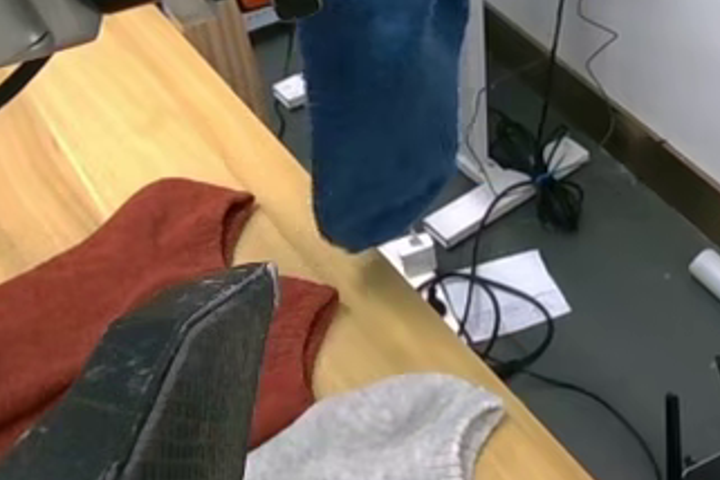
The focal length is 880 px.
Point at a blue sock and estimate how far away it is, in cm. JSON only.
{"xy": [382, 37], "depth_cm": 34.1}
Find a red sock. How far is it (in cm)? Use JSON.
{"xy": [30, 335], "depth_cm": 38.1}
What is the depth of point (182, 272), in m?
0.406
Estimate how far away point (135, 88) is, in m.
0.539
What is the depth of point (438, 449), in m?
0.340
